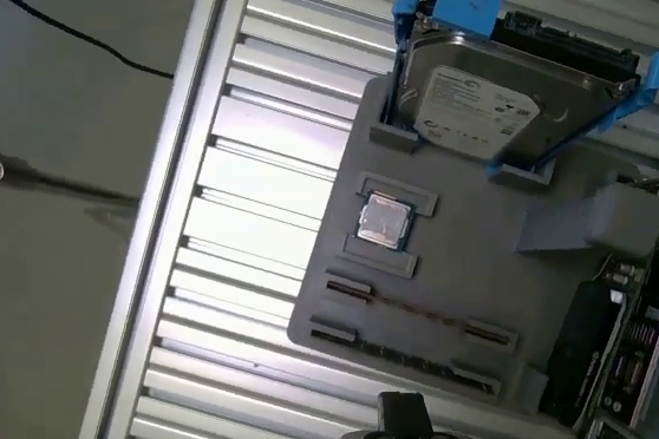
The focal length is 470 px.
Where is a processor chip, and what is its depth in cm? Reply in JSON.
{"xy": [386, 216], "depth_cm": 33.3}
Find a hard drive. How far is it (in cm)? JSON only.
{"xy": [510, 97], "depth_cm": 23.1}
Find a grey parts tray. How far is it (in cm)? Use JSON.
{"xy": [442, 299], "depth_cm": 34.7}
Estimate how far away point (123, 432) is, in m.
0.355
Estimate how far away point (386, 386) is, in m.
0.358
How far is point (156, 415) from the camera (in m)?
0.357
